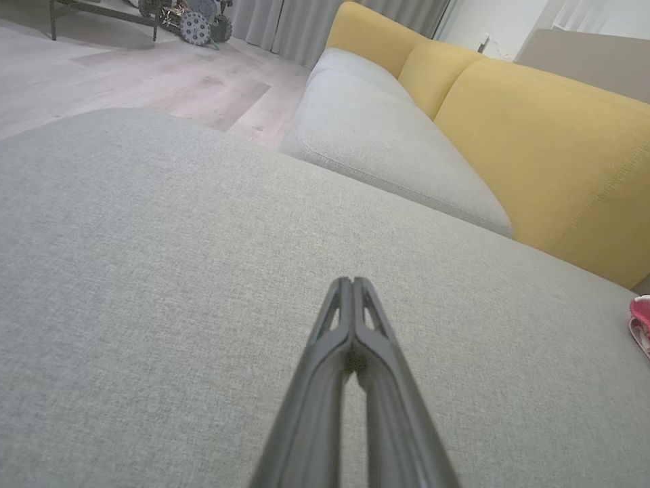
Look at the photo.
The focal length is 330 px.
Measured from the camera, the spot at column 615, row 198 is 61.2 centimeters away.
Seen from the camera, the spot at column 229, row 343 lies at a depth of 20.4 centimeters.
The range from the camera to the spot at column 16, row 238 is 21.2 centimeters.
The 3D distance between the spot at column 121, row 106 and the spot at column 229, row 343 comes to 135.1 centimeters.
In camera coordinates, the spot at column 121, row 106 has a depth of 123.9 centimeters.
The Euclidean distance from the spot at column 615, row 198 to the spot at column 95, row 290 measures 83.4 centimeters.
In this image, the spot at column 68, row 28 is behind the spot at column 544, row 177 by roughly 94.7 centimeters.
